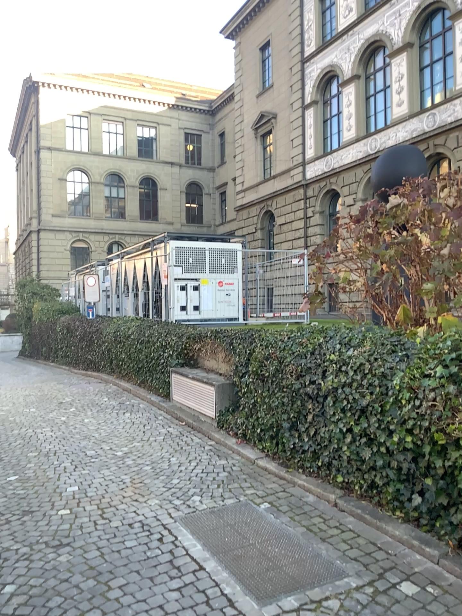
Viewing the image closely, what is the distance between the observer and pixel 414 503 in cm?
352

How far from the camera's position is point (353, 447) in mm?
4086

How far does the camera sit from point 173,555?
3326mm

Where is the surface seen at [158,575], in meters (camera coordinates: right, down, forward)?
(-0.43, 1.67, 3.11)

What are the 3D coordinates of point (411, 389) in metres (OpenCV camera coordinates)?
(1.27, 0.62, 3.56)

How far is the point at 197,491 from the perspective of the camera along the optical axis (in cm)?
440

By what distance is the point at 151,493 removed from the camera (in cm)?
437

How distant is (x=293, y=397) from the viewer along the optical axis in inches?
194

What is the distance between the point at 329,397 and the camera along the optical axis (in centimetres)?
445

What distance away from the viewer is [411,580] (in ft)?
9.71

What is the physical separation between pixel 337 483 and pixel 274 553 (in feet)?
3.76

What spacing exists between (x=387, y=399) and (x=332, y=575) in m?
1.28

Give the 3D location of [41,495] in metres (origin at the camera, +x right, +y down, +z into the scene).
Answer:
(-1.62, 1.66, 4.37)

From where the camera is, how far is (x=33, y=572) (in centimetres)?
315
